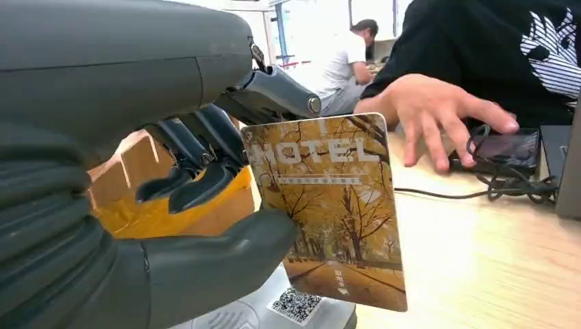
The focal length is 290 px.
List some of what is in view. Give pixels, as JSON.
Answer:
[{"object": "card", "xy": [329, 206]}, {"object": "dark phone", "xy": [503, 150]}, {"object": "QR code sticker", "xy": [296, 304]}]

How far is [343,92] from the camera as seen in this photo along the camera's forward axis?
1945 millimetres

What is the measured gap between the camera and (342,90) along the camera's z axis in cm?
194.7

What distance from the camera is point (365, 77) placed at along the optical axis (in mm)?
1889
